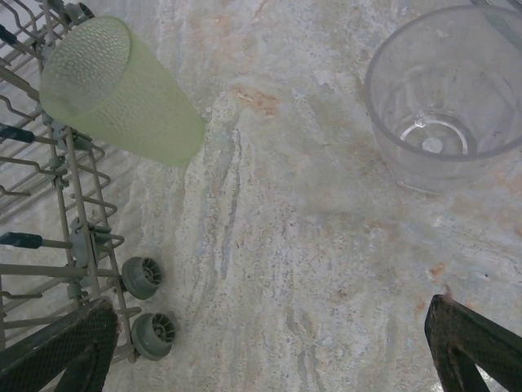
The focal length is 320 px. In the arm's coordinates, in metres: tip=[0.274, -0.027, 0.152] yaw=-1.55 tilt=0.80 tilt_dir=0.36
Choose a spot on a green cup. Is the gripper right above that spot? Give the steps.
Green cup: at (160, 122)
Going straight down, the gripper lands at: (337, 300)
Error right in the picture ≈ -0.111 m
Error up in the picture ≈ 0.127 m
Picture right, in the arm's axes = (cos(yaw), sin(yaw)) = (cos(-1.55), sin(-1.55)) = (0.021, -1.000)
Picture up, in the arm's axes = (-sin(yaw), cos(yaw)) = (1.000, 0.021)
Move = error right × picture right + error up × picture up = -0.111 × (0.021, -1.000) + 0.127 × (1.000, 0.021) = (0.125, 0.114) m
New position = tip + move = (0.274, -0.027) + (0.125, 0.114) = (0.399, 0.087) m
Distance to move = √(0.125² + 0.114²) = 0.169 m
Lined up (within 0.02 m)? 0.169 ≥ 0.02, so no
